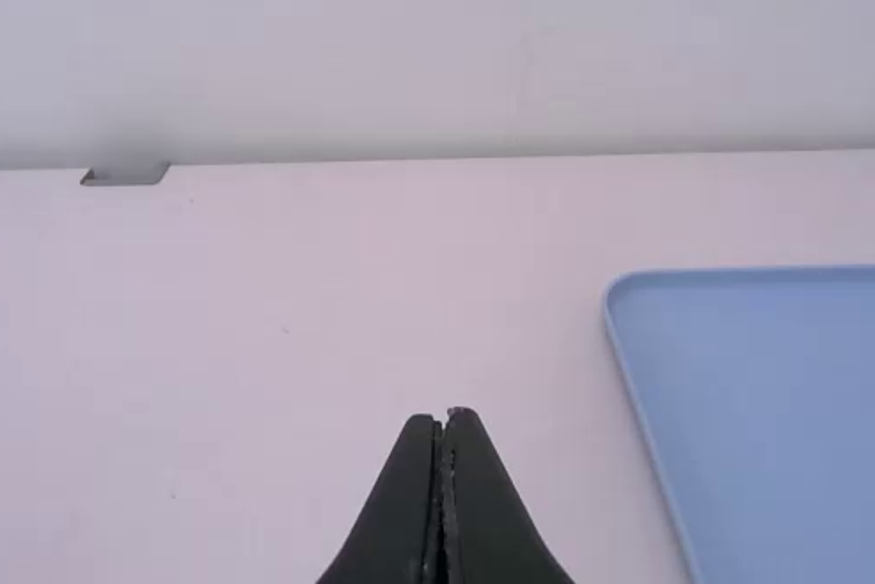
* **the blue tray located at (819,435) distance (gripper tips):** 311 millimetres
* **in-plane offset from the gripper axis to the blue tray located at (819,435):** 183 millimetres to the right and 177 millimetres down
